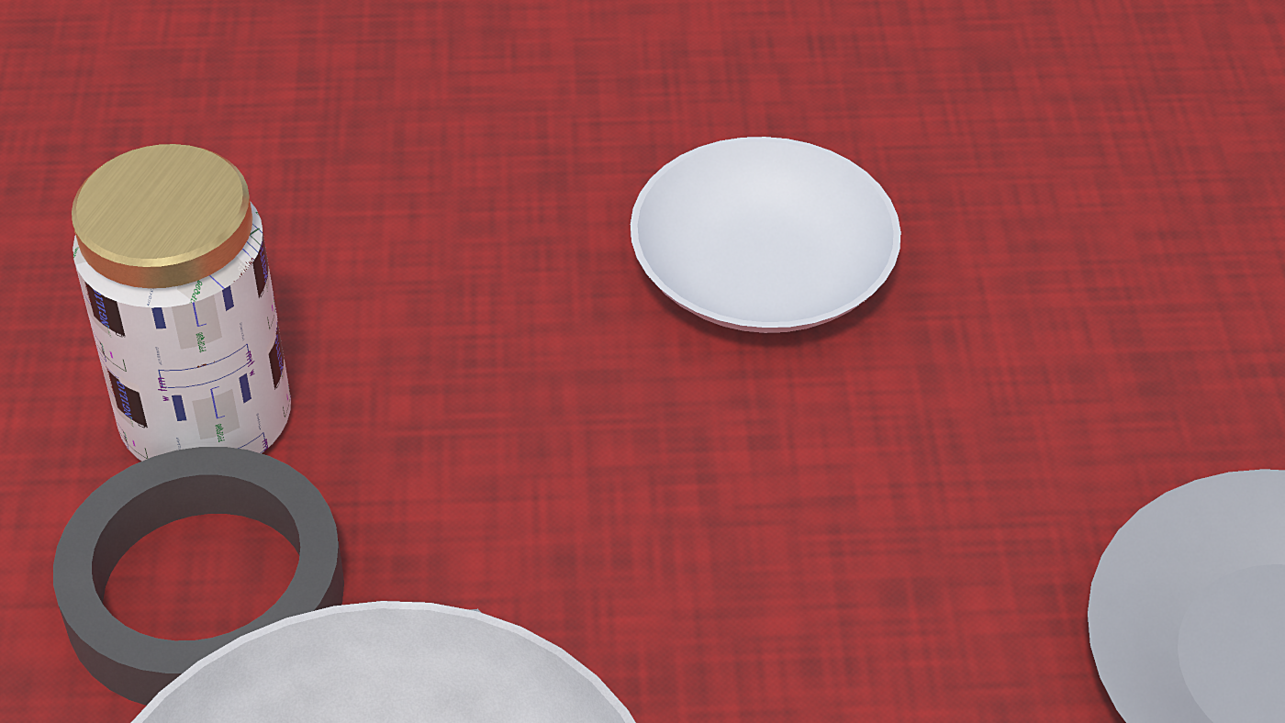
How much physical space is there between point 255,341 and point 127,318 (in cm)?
5.2

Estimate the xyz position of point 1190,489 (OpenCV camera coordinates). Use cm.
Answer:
(21.0, 4.9, 84.7)

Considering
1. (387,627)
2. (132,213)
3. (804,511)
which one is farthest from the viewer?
(804,511)

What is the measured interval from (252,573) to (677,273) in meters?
0.22

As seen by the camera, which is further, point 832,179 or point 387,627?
point 832,179

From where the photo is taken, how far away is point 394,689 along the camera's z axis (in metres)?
0.76

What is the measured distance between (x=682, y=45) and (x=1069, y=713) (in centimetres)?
39.4

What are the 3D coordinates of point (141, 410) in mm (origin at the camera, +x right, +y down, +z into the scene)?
(-189, 19, 838)

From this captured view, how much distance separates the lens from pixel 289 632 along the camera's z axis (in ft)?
2.42

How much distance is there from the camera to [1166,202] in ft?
3.21

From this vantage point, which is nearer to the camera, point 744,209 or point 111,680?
point 111,680

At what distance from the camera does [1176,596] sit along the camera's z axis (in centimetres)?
82.7

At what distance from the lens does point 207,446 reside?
0.85 metres

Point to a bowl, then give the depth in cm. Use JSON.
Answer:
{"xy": [765, 234], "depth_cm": 95.6}

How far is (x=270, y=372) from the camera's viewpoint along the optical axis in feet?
2.79

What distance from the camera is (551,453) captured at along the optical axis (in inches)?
34.60

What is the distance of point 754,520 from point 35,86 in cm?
40.9

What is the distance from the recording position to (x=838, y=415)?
894mm
